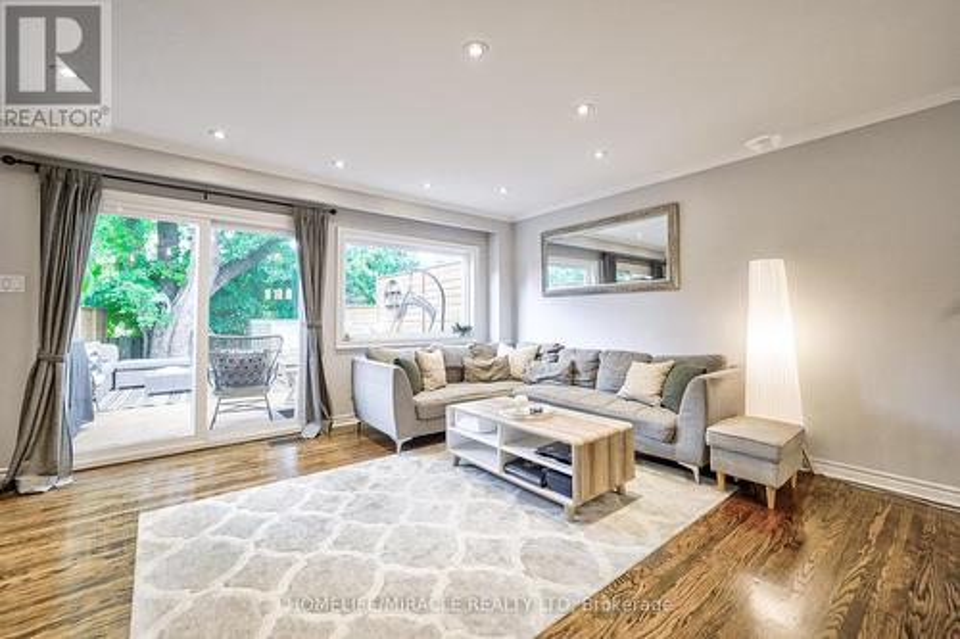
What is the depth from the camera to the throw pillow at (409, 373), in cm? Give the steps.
Opposite edges: (399, 356), (421, 391)
Actual size across the view ≈ 38.9 cm
Size in pixels = √((421 − 399)² + (391 − 356)²) = 41 px
Focal length ≈ 420 px
Depth = focal length × actual size ÷ size in pixels = 420 × 38.9 ÷ 41 = 398.5 cm
